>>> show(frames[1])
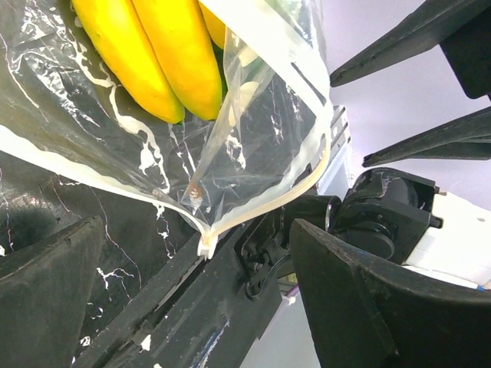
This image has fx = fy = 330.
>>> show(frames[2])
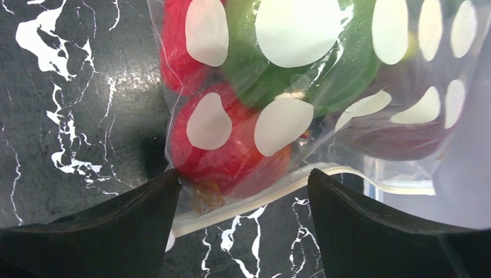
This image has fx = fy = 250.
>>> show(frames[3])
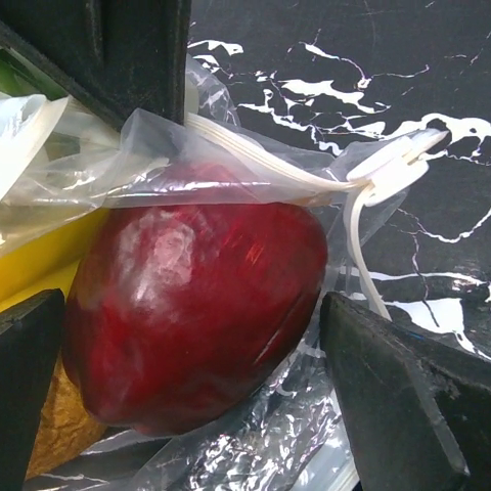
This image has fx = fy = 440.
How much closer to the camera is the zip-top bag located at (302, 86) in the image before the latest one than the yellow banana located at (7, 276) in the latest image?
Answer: 28 millimeters
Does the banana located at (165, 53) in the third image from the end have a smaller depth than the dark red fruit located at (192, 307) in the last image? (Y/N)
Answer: N
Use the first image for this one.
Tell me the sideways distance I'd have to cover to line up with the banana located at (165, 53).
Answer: 17 millimeters left
